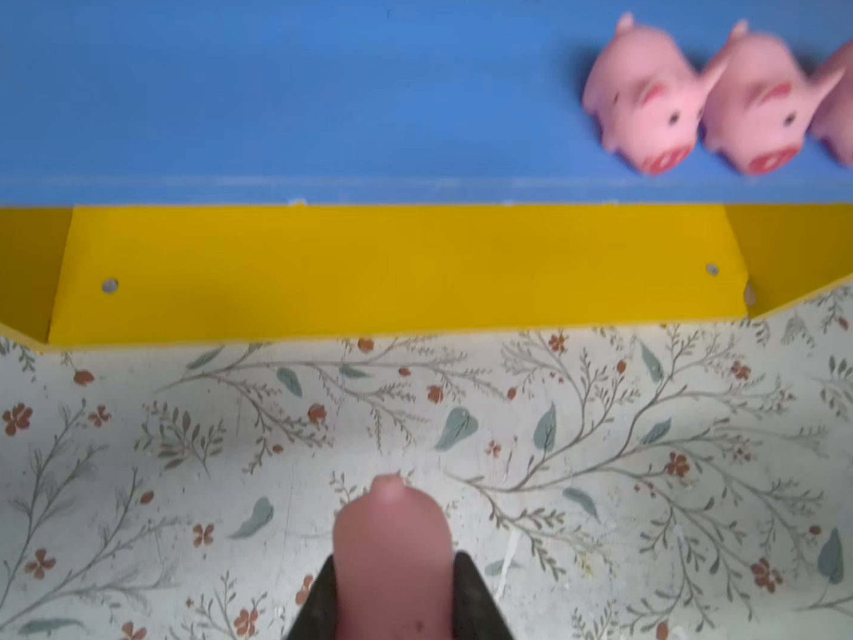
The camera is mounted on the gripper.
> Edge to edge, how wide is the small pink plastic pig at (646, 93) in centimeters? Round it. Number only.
4
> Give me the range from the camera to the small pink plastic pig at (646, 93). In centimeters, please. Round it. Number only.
14
